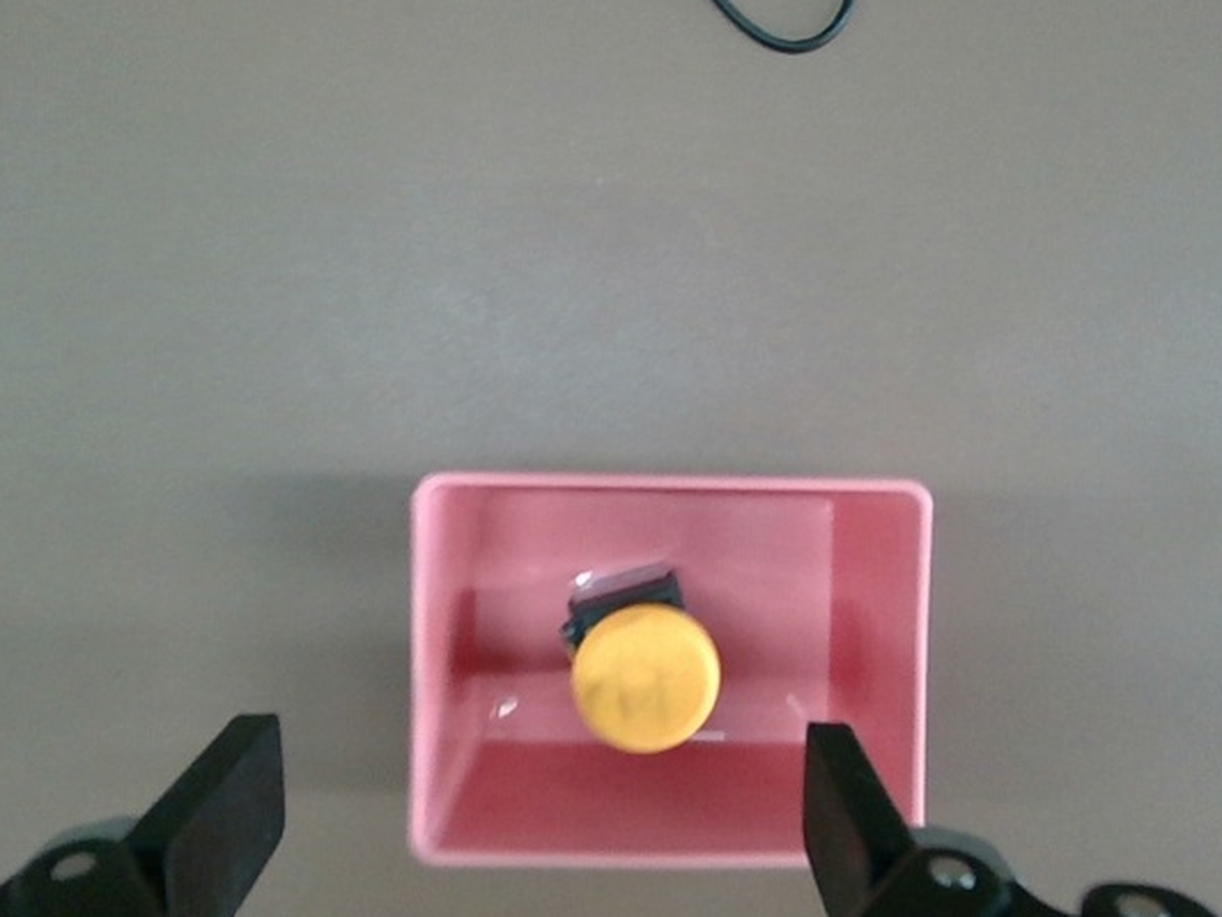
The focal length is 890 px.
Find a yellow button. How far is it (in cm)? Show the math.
Location: (646, 667)
Opposite edges: (573, 679), (720, 679)
Size in the image = 720 − 573 = 147 px
Actual size ≈ 3.9 cm
Distance = focal length × actual size / size in the image = 890 × 3.9 / 147 = 23.6 cm
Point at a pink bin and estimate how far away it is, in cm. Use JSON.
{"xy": [805, 575], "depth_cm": 31.7}
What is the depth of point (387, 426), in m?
0.314
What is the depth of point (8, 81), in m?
0.309
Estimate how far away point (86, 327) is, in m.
0.310
